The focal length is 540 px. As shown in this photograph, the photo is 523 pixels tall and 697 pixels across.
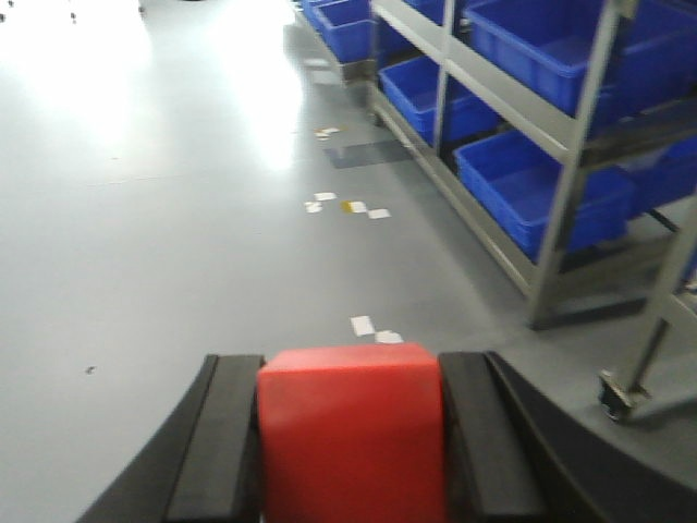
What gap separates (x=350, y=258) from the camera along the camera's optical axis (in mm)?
1704

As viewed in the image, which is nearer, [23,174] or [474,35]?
[474,35]

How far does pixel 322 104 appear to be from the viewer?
2634 mm

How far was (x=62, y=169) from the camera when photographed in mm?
2088

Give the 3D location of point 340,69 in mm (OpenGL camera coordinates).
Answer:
(-34, 788, -2443)

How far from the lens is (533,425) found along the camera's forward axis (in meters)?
0.08

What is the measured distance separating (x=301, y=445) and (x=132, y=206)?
6.421 feet

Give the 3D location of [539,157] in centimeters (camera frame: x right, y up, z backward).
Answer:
(63.0, 28.1, -177.6)

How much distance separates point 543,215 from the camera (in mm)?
1589

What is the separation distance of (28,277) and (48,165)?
0.69 meters

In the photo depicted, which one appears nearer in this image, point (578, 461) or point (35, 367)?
point (578, 461)

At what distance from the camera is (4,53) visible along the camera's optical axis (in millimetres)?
3104

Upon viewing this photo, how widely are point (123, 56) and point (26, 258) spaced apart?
1.86 meters

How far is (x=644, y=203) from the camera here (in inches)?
57.45

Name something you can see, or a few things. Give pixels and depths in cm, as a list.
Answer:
- red cube (350,430): 9.8 cm

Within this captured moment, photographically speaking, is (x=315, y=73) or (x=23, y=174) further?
(x=315, y=73)

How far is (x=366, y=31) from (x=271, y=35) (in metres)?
1.29

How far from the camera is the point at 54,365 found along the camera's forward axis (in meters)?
1.35
